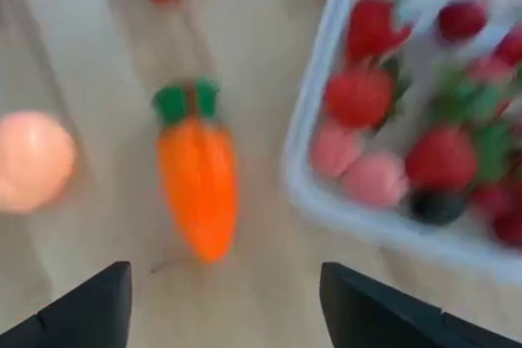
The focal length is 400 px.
**How far must I translate sideways so my jaws align with the round peach-colored fruit at column 20, row 154, in cm? Just the number. Use signs: + is right.**
-10.7

**How far must I translate sideways so my jaws align with the strawberry at column 442, row 164, in cm? Just the number. Count right as positive.**
+12.0

**In the gripper's own coordinates, how far up or down is the strawberry at column 442, row 164 from its approach axis, in cm? Just the number. Positive means down.**
-0.4

